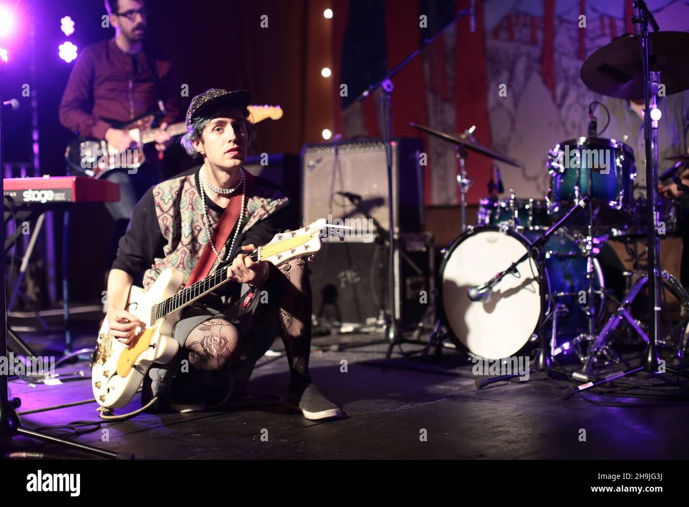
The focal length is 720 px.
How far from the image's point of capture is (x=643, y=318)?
16.6 ft

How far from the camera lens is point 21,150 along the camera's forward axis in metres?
6.60

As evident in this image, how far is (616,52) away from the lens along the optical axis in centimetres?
380

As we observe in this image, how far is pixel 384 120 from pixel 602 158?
58.4 inches

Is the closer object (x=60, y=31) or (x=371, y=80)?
(x=60, y=31)

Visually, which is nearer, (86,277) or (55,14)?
(55,14)

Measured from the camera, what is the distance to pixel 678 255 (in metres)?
5.51

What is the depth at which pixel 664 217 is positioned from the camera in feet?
14.0

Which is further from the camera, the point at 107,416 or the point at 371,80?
the point at 371,80

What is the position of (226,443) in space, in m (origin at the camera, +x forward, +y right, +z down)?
(2.76, -0.45, 0.72)

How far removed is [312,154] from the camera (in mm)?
6418

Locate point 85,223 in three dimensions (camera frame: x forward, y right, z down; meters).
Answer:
(7.57, -2.71, -0.31)

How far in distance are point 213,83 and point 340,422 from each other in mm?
4805

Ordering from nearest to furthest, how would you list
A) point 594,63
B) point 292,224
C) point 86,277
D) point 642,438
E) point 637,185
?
point 642,438
point 594,63
point 637,185
point 292,224
point 86,277

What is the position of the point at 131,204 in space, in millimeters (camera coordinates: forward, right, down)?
(5484, -1617, -368)

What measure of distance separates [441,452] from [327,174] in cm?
403

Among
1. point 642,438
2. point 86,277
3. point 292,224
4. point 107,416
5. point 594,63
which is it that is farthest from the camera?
point 86,277

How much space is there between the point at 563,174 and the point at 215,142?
82.4 inches

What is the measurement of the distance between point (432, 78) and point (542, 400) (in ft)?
15.6

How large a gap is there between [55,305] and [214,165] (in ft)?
15.0

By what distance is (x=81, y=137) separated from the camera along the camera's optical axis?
5.53 meters

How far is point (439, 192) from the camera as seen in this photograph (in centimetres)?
745
